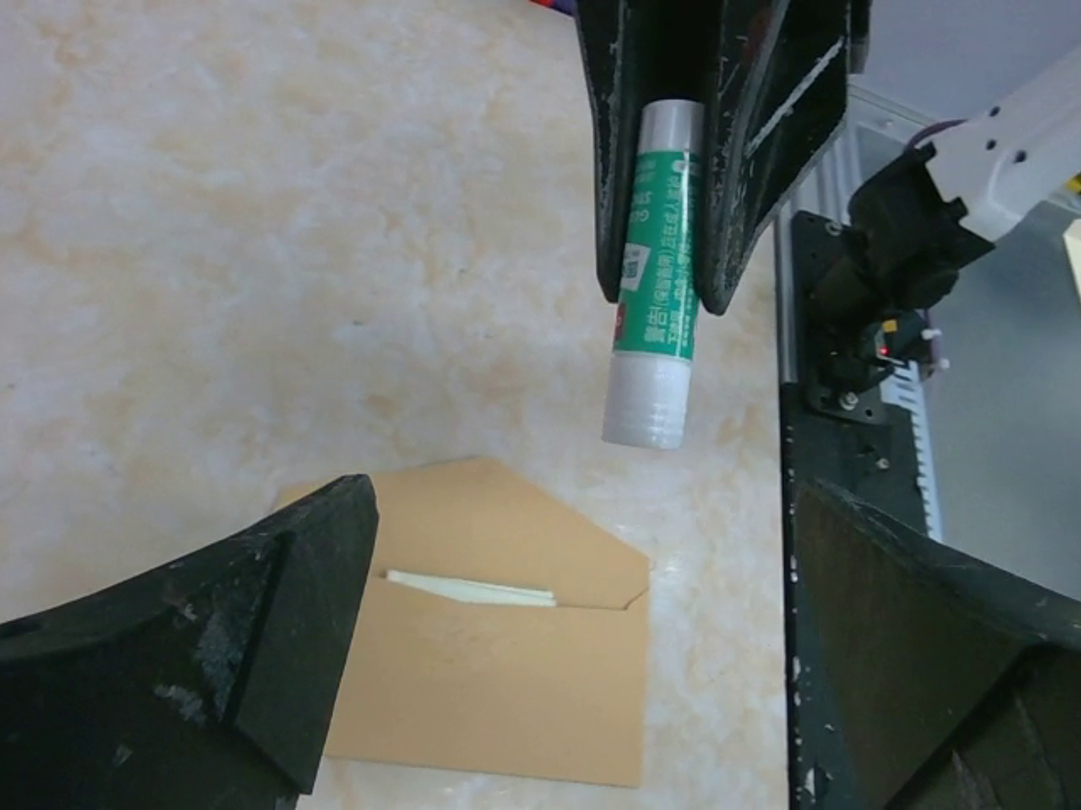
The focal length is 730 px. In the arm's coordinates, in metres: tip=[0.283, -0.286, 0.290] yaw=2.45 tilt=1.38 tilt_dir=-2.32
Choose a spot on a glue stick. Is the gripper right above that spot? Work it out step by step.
Glue stick: pixel (649, 375)
Spot straight below the gripper: (429, 684)
Gap right in the image ≈ 0.017 m
Gap up in the image ≈ 0.032 m
Image right, in the arm's axes = (cos(yaw), sin(yaw)) = (cos(2.45), sin(2.45)) = (-0.770, 0.638)
Image up, in the arm's axes = (-sin(yaw), cos(yaw)) = (-0.638, -0.770)
Move = gap right × image right + gap up × image up = 0.017 × (-0.770, 0.638) + 0.032 × (-0.638, -0.770) = (-0.034, -0.014) m
Goal = tip + move = (0.283, -0.286) + (-0.034, -0.014) = (0.249, -0.300) m
Distance to move = √((-0.034)² + (-0.014)²) = 0.037 m
Lined up (within 0.02 m)? 0.037 ≥ 0.02, so no
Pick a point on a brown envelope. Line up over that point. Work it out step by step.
Brown envelope: pixel (490, 687)
Spot straight below the gripper: (429, 684)
Gap right in the image ≈ 0.033 m
Gap up in the image ≈ 0.000 m
Image right, in the arm's axes = (cos(yaw), sin(yaw)) = (cos(2.45), sin(2.45)) = (-0.770, 0.638)
Image up, in the arm's axes = (-sin(yaw), cos(yaw)) = (-0.638, -0.770)
Move = gap right × image right + gap up × image up = 0.033 × (-0.770, 0.638) + 0.000 × (-0.638, -0.770) = (-0.025, 0.021) m
Goal = tip + move = (0.283, -0.286) + (-0.025, 0.021) = (0.258, -0.265) m
Distance to move = √((-0.025)² + 0.021²) = 0.033 m
Lined up before the move (within 0.02 m)? 0.033 ≥ 0.02, so no
